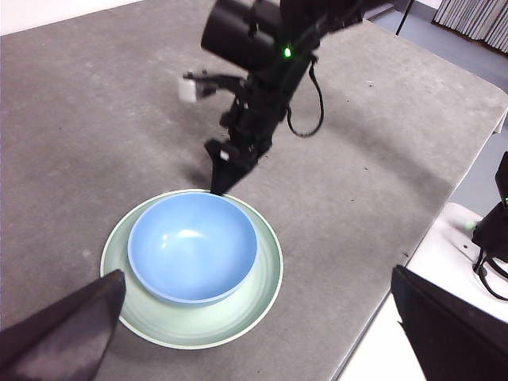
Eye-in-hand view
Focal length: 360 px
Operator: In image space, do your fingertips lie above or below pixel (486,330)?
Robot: above
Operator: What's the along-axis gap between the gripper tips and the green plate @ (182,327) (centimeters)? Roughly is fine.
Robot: 19
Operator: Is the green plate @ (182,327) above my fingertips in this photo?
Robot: no
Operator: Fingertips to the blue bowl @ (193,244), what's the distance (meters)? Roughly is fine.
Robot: 0.33
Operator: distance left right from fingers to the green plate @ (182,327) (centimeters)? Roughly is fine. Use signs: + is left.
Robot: +8
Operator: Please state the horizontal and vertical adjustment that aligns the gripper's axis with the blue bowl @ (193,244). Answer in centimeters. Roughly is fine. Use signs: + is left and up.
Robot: [+8, -14]
